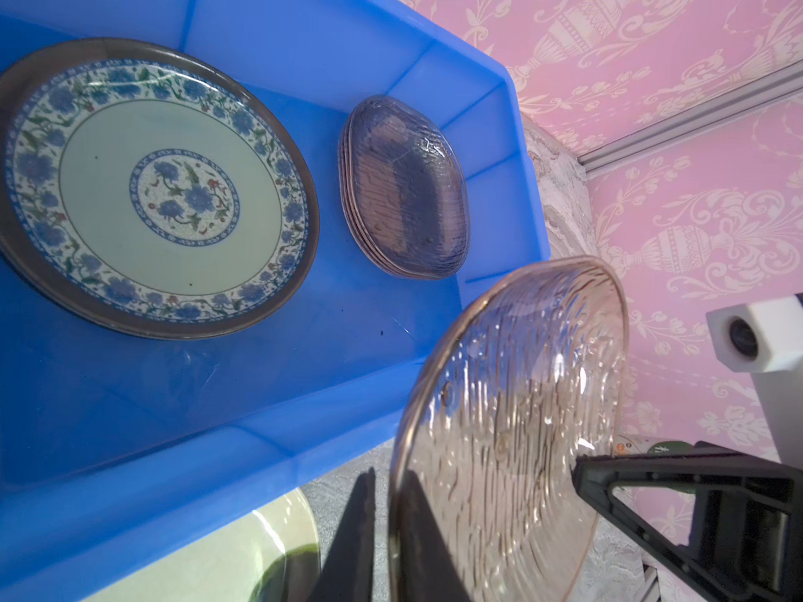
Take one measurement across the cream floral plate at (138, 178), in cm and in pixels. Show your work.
Real size ≈ 14.5 cm
Opposite edges: (77, 313), (205, 65)
Apparent size = sqrt((205 - 77)^2 + (313 - 65)^2) = 279 px
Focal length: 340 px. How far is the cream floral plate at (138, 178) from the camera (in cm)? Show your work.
Depth = focal length * real size / apparent size = 340 * 14.5 / 279 = 17.7 cm
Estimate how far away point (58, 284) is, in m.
0.14
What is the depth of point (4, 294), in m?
0.15
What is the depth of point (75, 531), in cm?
10.5
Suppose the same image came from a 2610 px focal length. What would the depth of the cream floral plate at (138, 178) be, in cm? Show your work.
Depth = focal length * real size / apparent size = 2610 * 14.5 / 279 = 135.6 cm
